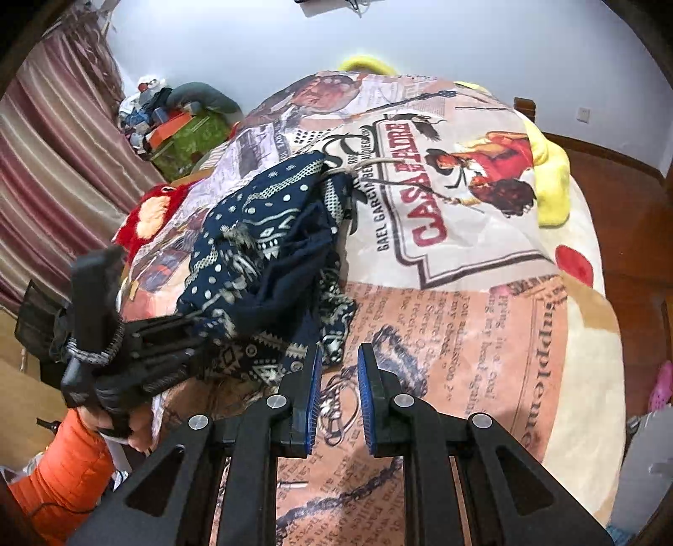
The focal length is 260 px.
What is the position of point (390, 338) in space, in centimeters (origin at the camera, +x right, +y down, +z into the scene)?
(4.4, 4.8, 21.7)

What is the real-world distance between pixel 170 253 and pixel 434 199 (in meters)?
0.495

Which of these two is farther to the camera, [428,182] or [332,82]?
[332,82]

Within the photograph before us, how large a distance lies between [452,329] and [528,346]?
6.6cm

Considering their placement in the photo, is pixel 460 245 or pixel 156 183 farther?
pixel 156 183

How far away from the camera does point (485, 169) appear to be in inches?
11.11

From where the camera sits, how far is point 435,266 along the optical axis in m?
0.236

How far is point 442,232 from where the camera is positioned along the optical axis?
24.6cm

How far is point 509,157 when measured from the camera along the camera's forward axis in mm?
272

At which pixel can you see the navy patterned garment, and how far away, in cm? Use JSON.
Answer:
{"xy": [269, 261], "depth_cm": 23.0}

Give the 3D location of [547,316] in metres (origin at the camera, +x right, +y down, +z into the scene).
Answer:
(0.166, 0.027, 0.155)

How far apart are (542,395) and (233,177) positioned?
0.673m

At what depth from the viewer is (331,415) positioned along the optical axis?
19.5cm

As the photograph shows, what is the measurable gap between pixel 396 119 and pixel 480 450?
0.452 metres

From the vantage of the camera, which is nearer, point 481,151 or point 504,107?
point 481,151

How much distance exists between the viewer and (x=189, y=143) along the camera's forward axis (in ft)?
4.022

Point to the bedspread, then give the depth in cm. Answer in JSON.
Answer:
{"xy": [463, 319], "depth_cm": 19.3}

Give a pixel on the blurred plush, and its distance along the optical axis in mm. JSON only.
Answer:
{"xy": [147, 214], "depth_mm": 585}

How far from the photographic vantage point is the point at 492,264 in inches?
7.91

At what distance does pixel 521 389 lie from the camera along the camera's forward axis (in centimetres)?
14.2
